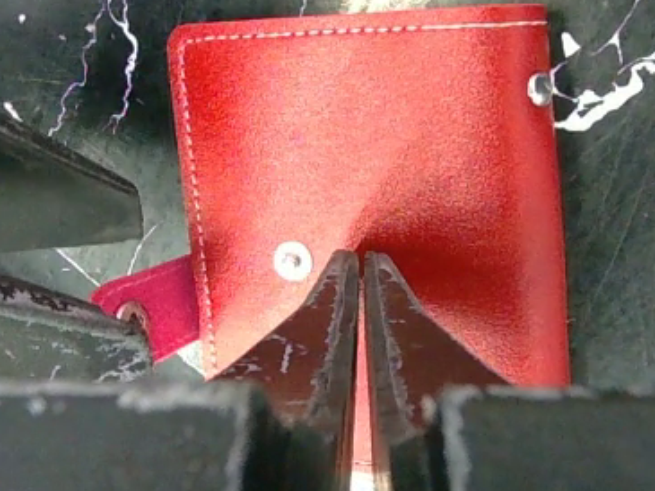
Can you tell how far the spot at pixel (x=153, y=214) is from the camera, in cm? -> 18.8 cm.
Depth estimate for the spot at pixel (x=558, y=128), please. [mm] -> 142 mm.
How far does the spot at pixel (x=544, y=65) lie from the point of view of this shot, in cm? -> 13.1 cm.
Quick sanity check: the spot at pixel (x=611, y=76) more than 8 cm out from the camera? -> Yes.
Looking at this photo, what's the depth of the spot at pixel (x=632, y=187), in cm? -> 14.0 cm.
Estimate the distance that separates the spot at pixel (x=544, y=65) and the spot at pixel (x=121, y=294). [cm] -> 10.0 cm.
